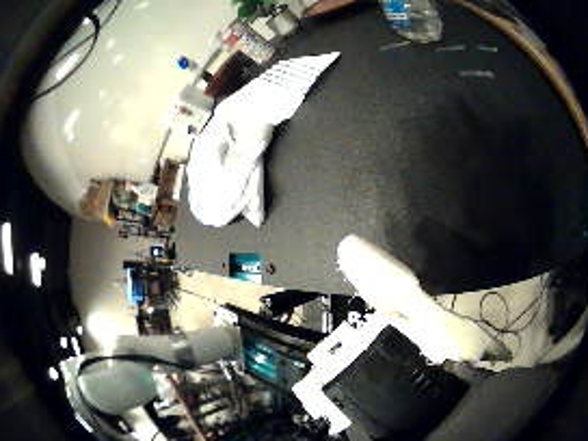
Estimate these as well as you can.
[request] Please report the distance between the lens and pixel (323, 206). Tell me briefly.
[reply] Relative to the camera, pixel (323, 206) sits at a depth of 7 inches.
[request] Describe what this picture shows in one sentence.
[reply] A fisheye view of a cluttered room shows a crumpled white cloth and a clear plastic bottle on a dark grey surface, with white and black equipment and cables near the bottom.
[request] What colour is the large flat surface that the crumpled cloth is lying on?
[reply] Dark grey
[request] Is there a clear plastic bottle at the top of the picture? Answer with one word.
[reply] Yes
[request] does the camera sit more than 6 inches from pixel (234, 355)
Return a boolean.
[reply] true
